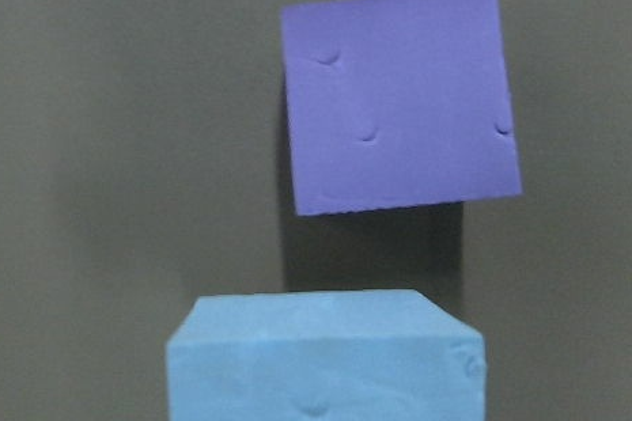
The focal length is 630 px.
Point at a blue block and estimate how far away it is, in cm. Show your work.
Pixel: (348, 371)
Opposite edges: (167, 372), (484, 372)
Size in the image = 484 - 167 = 317 px
True size ≈ 7.3 cm
Depth = focal length * true size / size in the image = 630 * 7.3 / 317 = 14.5 cm
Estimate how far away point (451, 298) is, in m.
0.225
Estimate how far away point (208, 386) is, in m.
0.146
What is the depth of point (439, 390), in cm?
14.5
